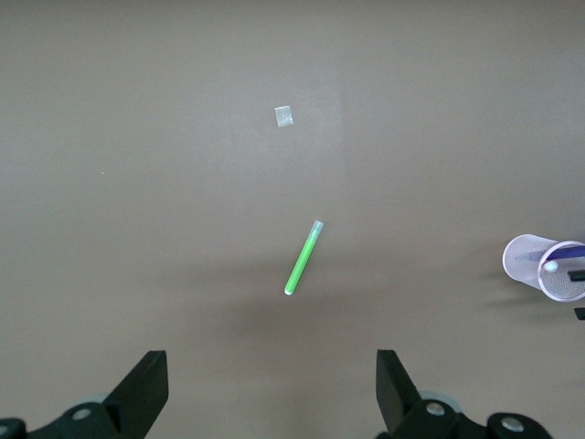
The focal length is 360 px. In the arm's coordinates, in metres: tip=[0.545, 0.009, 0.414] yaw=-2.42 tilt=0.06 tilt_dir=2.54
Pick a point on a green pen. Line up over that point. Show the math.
Green pen: pixel (303, 258)
Where the gripper would land: (285, 224)
Gap right in the image: about 0.029 m
Gap up in the image: about -0.055 m
Image right, in the arm's axes = (cos(yaw), sin(yaw)) = (cos(-2.42), sin(-2.42)) = (-0.751, -0.661)
Image up, in the arm's axes = (-sin(yaw), cos(yaw)) = (0.661, -0.751)
Move = gap right * image right + gap up * image up = 0.029 * (-0.751, -0.661) + (-0.055) * (0.661, -0.751) = (-0.058, 0.022) m
Goal = tip + move = (0.545, 0.009) + (-0.058, 0.022) = (0.487, 0.031) m
Distance to move = sqrt((-0.058)^2 + 0.022^2) = 0.062 m
Lined up to begin with (within 0.02 m)? 0.062 >= 0.02, so no
